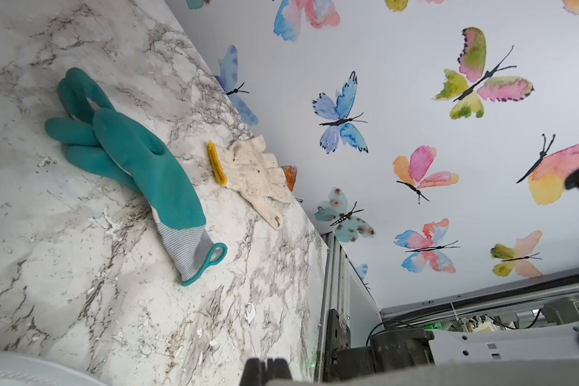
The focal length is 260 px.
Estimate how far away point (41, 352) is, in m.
0.169
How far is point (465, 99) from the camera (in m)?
0.447
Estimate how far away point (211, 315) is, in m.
0.285
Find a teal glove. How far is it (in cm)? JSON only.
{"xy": [114, 149], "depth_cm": 22.1}
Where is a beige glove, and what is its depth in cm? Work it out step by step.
Location: (247, 172)
Edge pixels: (231, 144), (281, 227)
Size in the image = √((281 - 231)² + (227 - 144)²) = 97 px
Real size ≈ 15.4 cm
Depth = focal length · real size / size in the image = 260 · 15.4 / 97 = 41.3 cm
